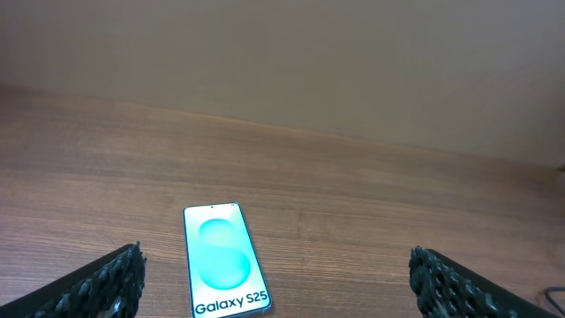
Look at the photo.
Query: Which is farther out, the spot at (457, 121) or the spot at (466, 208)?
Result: the spot at (457, 121)
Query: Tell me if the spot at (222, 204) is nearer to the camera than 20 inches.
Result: yes
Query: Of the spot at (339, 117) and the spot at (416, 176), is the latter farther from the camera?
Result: no
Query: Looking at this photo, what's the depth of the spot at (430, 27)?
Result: 21.4 inches
